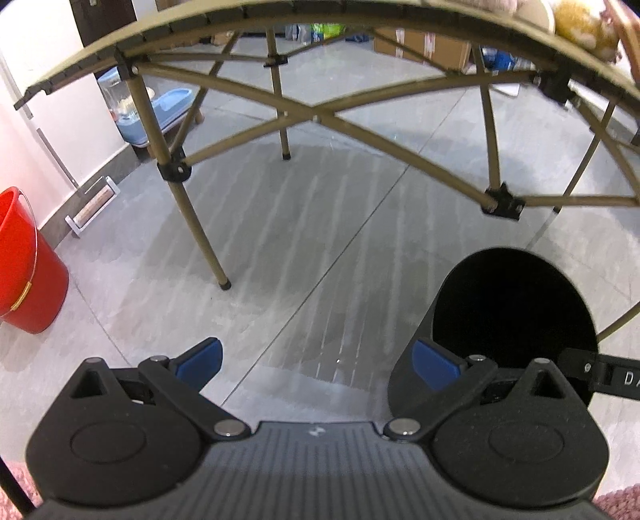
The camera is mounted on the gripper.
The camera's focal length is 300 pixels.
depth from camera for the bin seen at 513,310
Looks like 338 millimetres.

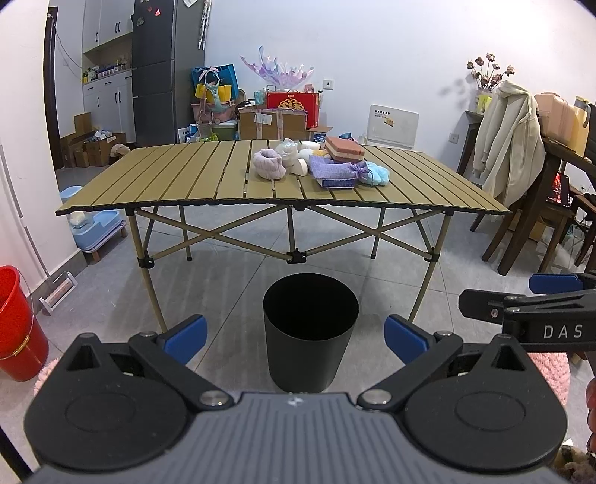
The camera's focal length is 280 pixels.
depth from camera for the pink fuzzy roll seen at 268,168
Looks like 593 millimetres.

